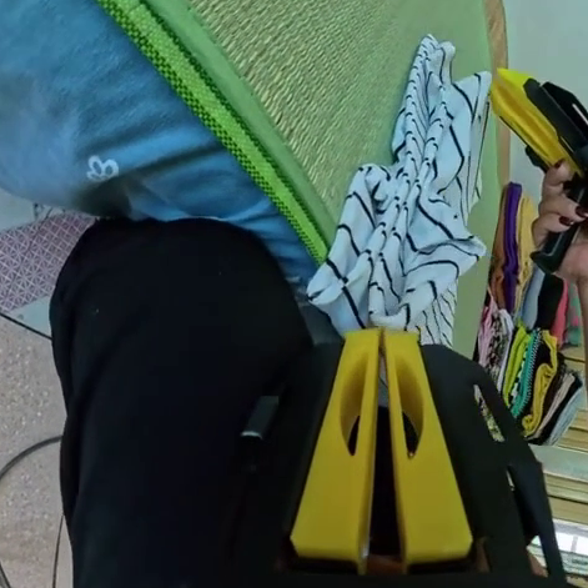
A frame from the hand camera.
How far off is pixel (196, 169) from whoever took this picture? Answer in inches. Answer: About 9.7 inches.
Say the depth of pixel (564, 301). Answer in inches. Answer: About 76.7 inches.
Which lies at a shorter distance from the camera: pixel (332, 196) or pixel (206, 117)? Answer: Pixel (206, 117).
